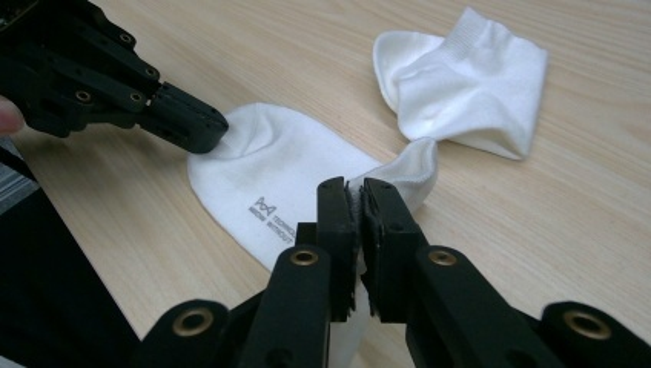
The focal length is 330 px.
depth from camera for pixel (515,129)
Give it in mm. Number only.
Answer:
169
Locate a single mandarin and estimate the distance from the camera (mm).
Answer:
single mandarin not found
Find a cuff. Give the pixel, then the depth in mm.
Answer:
(469,75), 187 mm
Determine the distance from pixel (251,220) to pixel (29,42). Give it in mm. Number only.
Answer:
120
